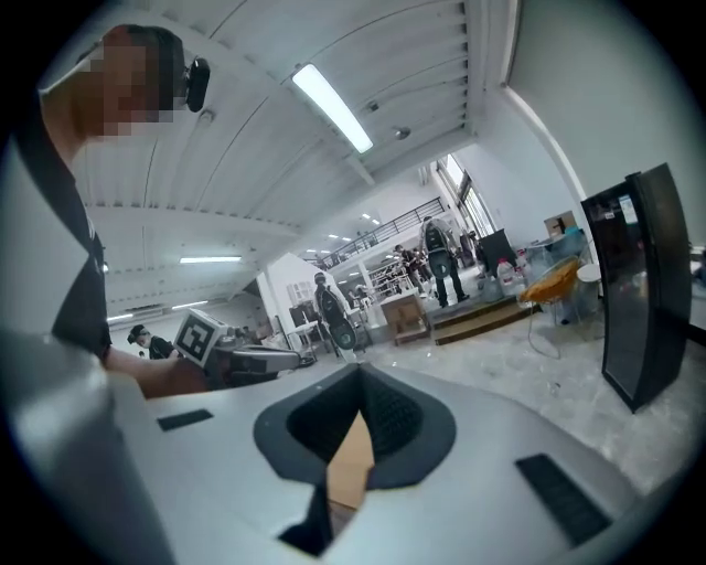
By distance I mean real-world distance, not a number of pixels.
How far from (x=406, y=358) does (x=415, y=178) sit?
723.7 cm

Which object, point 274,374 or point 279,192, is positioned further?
point 279,192

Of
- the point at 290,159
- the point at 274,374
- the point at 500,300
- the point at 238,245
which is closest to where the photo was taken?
the point at 274,374

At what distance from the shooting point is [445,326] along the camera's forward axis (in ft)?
7.565

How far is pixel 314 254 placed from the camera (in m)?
6.505

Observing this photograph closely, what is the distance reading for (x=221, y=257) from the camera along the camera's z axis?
8.496 feet

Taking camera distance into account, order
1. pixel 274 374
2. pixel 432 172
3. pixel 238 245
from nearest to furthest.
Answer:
pixel 274 374 → pixel 238 245 → pixel 432 172

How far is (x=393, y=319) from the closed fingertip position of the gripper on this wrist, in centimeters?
263.7

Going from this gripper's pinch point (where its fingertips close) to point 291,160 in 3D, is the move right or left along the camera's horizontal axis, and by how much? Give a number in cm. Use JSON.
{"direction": "left", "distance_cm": 85.6}

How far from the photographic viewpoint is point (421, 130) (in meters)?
1.922

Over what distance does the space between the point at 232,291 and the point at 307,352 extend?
3.329m

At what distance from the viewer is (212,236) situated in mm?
2377

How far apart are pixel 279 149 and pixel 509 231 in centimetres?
401.6

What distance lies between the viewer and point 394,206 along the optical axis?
680.8 centimetres

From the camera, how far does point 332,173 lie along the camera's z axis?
7.696 feet

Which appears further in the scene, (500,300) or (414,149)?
(414,149)

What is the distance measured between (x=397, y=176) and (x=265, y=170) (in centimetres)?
208.8

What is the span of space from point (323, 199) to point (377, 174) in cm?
109.9

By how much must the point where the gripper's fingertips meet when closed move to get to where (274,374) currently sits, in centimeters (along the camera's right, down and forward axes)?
(-11.6, 8.4, 10.1)

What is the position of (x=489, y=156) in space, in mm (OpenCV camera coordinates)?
(2159, -2060, 1926)

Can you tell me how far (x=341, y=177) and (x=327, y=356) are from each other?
349.0 cm

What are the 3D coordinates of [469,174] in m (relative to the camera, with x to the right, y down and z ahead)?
(2.564, -2.451, 3.042)

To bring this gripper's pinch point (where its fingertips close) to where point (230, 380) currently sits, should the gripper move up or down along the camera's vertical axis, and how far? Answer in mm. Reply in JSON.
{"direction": "down", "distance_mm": 86}

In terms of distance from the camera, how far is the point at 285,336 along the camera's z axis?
4.091 m

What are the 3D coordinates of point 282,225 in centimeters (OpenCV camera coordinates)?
(-157.0, -113.8, 317.2)

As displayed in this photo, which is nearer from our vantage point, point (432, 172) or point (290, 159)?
point (290, 159)

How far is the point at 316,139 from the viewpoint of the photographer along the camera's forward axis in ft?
5.293
